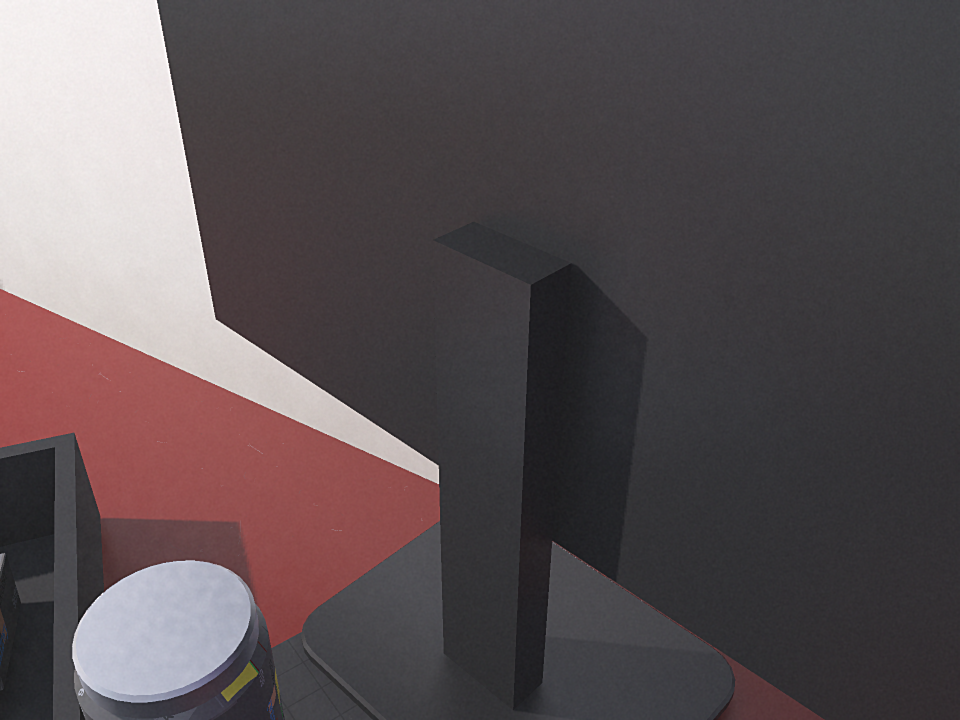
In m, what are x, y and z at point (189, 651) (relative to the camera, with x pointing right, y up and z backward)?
(-0.125, -0.126, -0.395)

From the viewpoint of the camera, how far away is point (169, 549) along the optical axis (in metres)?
0.622

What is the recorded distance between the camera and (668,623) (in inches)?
21.93

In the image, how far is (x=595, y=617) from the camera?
0.561 metres

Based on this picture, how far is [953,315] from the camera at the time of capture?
0.889 ft

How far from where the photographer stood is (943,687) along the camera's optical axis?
328 mm

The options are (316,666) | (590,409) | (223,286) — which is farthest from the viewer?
(223,286)

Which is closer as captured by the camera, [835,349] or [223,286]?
[835,349]

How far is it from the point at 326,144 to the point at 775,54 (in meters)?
0.246

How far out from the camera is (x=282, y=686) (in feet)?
1.740

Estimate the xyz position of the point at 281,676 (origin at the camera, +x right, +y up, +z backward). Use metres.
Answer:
(-0.116, -0.186, -0.536)

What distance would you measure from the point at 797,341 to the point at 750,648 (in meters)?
0.152

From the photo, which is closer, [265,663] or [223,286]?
[265,663]

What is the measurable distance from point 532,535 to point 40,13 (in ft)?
2.761

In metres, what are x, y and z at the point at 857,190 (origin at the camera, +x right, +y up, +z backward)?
(0.114, 0.051, -0.276)

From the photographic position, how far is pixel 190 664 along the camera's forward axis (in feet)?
1.277

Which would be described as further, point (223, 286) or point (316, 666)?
point (223, 286)

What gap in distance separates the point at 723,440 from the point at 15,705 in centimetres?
42.4

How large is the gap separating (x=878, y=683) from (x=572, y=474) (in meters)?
0.151

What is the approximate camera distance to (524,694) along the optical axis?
1.671 ft

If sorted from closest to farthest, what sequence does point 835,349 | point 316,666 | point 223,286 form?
point 835,349 → point 316,666 → point 223,286

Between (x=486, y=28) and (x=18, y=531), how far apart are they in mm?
475

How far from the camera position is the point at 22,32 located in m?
0.993
